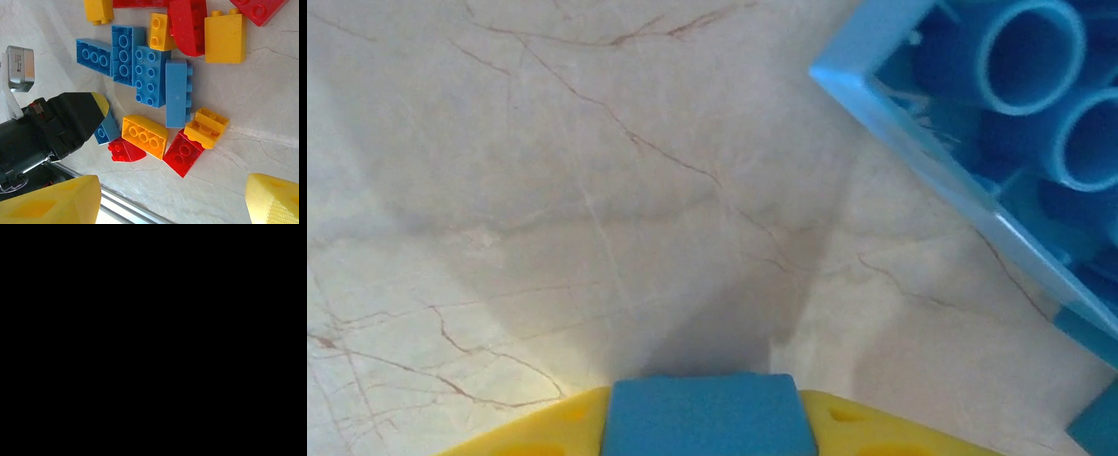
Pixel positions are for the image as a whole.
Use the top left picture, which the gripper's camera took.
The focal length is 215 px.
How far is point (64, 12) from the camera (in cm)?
30.1
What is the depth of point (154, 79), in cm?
22.3
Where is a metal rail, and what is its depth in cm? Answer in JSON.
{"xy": [138, 215], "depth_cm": 35.2}
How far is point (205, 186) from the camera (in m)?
0.26
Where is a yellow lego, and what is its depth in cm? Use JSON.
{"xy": [144, 135], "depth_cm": 26.2}
